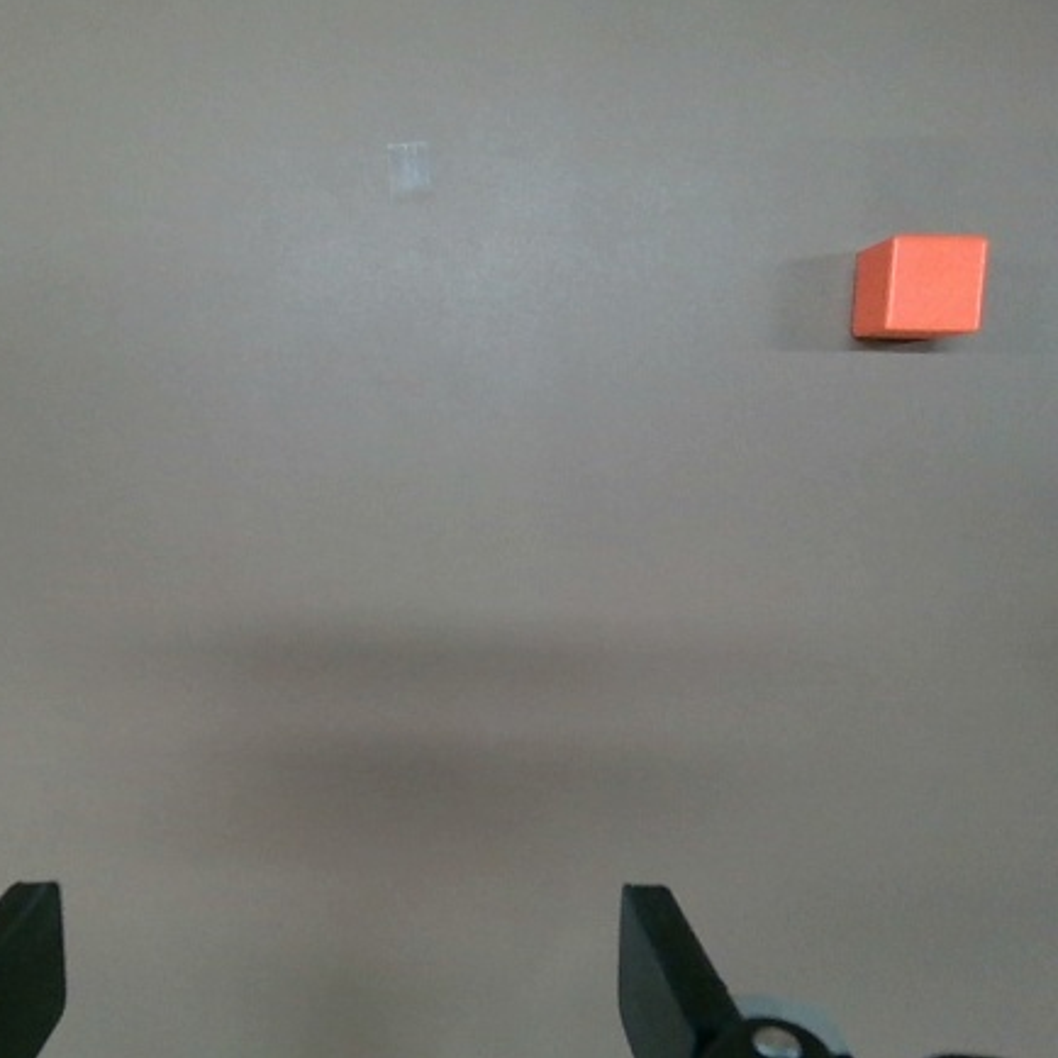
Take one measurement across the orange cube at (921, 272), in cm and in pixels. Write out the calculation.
True span ≈ 5.3 cm
Edge pixels: (921, 235), (921, 337)
Apparent span = 337 - 235 = 102 px
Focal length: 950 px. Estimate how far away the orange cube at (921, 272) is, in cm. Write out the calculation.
Depth = focal length * true span / apparent span = 950 * 5.3 / 102 = 49.4 cm
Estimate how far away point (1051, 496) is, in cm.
55.2
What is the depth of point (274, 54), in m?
0.552
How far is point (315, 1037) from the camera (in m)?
0.636
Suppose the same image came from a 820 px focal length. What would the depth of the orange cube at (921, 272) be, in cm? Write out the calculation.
Depth = focal length * true span / apparent span = 820 * 5.3 / 102 = 42.6 cm
